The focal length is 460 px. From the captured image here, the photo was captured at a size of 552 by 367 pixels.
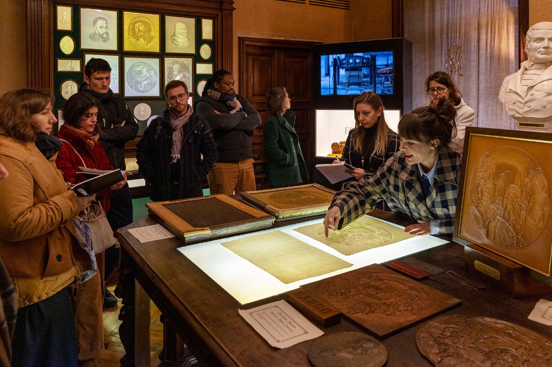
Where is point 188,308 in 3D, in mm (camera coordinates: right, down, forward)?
(-248, 358, 1286)

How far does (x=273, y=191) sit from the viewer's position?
266 centimetres

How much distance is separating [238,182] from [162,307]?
302 cm

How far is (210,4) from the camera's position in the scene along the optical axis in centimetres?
565

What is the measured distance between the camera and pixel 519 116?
4130 mm

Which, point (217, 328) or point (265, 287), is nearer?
point (217, 328)

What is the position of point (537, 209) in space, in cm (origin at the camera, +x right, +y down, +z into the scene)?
(72, 7, 128)

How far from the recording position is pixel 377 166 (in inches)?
136

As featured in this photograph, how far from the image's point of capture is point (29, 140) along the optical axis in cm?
179

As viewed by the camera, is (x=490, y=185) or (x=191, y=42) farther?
(x=191, y=42)

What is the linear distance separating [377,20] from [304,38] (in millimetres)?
1117

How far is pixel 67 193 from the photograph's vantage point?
190cm

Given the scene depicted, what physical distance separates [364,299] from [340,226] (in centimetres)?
75

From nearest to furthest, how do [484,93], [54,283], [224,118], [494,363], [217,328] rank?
[494,363]
[217,328]
[54,283]
[224,118]
[484,93]

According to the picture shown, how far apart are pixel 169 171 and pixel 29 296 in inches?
82.3

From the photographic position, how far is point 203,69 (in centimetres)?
571

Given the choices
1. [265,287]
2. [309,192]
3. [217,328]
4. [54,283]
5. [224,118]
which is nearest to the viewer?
[217,328]

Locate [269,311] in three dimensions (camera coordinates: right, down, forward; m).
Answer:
(-0.02, 0.35, 1.26)

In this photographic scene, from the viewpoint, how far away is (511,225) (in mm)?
1374

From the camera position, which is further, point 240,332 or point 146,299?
point 146,299

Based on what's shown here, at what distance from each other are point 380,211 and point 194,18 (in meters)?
4.16

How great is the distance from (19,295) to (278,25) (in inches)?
222

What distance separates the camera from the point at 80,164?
2644mm
